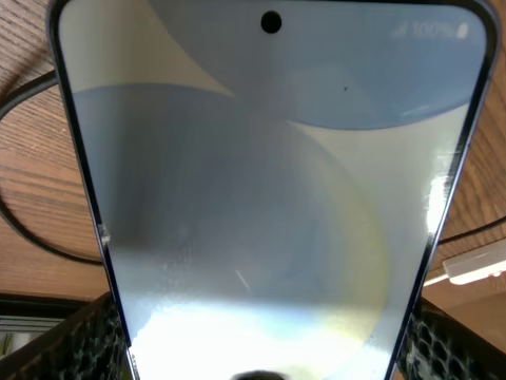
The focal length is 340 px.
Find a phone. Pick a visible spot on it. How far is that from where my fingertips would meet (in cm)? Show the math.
Where the fingertips would meet: pixel (266, 312), depth ≈ 9.5 cm
Phone: pixel (272, 116), depth ≈ 6.5 cm
Forward = object depth - fingertip depth = 6.5 - 9.5 = -3.0 cm
Right of the fingertips ≈ 0.1 cm
Down from the fingertips ≈ -4.8 cm
Total distance = √(forward² + right² + down²) = √((-3.0)² + 0.1² + (-4.8)²) = 5.7 cm
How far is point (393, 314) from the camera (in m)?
0.084
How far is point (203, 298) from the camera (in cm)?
8.4
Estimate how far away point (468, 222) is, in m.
0.330
